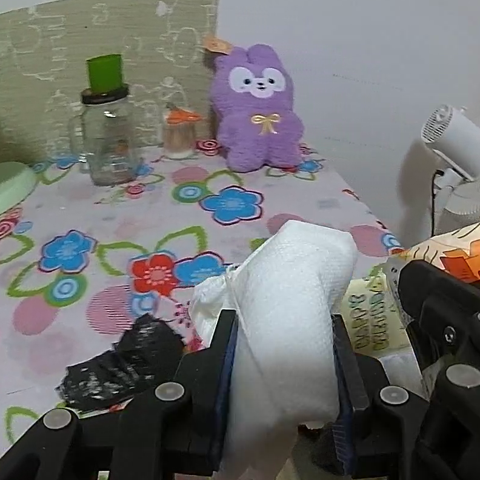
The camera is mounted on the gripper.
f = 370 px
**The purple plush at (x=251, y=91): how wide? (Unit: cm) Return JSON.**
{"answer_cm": 11.6}

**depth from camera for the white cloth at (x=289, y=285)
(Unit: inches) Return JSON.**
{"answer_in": 3.9}

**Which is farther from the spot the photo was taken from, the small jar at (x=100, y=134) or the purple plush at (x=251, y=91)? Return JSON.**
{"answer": "purple plush"}

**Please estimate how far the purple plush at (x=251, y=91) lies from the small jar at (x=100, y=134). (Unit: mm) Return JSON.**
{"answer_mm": 235}

